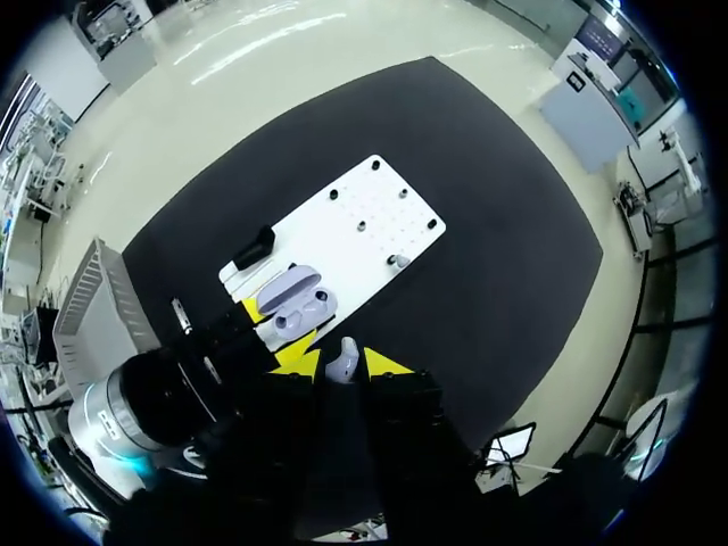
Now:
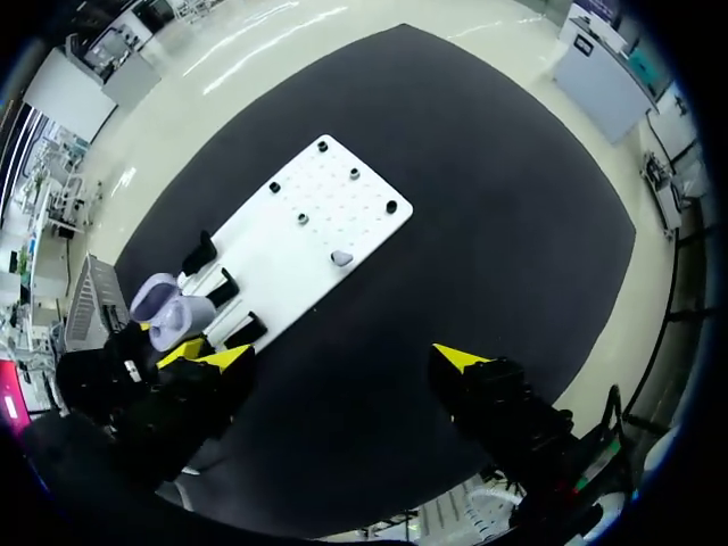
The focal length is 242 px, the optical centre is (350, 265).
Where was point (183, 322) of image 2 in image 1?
[326, 310]
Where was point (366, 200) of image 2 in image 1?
[412, 216]
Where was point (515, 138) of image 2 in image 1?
[515, 175]
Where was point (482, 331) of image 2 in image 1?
[492, 321]
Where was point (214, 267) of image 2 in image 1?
[267, 262]
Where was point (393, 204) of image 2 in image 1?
[433, 222]
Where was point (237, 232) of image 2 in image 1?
[293, 231]
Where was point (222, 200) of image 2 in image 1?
[272, 198]
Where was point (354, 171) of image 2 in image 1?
[404, 191]
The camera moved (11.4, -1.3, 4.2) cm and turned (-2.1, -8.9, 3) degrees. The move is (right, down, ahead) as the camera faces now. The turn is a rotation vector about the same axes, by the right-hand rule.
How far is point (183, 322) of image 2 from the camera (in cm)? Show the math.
In image 1: (326, 310)
Lens distortion: too large to triangulate
Depth by eye ≈ 11.8 cm
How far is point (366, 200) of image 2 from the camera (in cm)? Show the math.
In image 1: (412, 216)
Lens distortion: small
With the camera's turn undone = (412, 216) rotated by (2.1, 8.9, -3) degrees = (452, 199)
Shift in x = 452 - 366 = 86 px
Pixels from centre = 452 - 350 = 102 px
Depth = (focal length · move right - pixels from centre · move ahead) / shift = (242 · 11.4 - 102 · 4.2) / 86 = (2758.8 - 428.4) / 86 = 2330.4 / 86 = 27.1 cm
